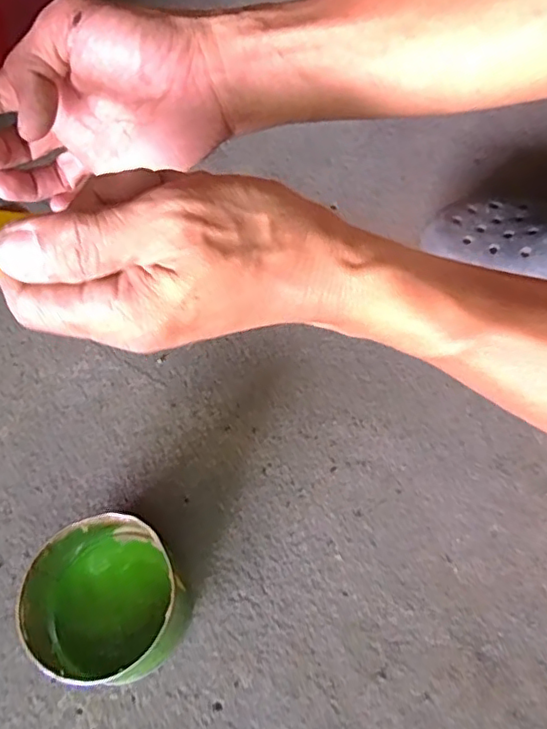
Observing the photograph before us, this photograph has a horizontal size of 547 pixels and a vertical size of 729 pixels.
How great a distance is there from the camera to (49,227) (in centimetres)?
20.6

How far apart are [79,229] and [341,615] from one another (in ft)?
1.113

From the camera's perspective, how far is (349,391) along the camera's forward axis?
509mm

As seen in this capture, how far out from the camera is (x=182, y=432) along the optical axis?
50.7 cm

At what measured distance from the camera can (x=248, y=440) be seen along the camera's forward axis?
49.6 cm

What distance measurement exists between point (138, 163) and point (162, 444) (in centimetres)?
25.7

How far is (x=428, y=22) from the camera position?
10.10 inches

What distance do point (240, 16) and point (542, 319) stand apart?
0.666ft

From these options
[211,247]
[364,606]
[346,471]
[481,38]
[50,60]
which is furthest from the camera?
[346,471]

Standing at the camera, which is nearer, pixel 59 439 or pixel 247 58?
pixel 247 58

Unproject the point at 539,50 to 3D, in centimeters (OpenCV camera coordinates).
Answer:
(11.2, -13.3, 24.6)

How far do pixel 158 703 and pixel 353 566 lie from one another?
163mm

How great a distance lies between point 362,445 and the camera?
1.598 feet

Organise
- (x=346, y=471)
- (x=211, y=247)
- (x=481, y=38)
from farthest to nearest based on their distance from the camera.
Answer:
(x=346, y=471)
(x=481, y=38)
(x=211, y=247)

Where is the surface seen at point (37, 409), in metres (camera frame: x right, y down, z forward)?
(-0.212, 0.040, 0.524)

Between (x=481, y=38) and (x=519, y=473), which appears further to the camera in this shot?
(x=519, y=473)

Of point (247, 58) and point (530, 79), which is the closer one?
point (530, 79)

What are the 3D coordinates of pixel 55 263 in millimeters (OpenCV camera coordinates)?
(-78, -36, 208)

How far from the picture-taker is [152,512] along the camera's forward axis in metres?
0.467

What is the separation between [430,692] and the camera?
40.3cm

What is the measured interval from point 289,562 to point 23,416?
267 mm

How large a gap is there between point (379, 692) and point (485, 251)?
35.5 cm

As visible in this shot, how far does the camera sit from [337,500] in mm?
468
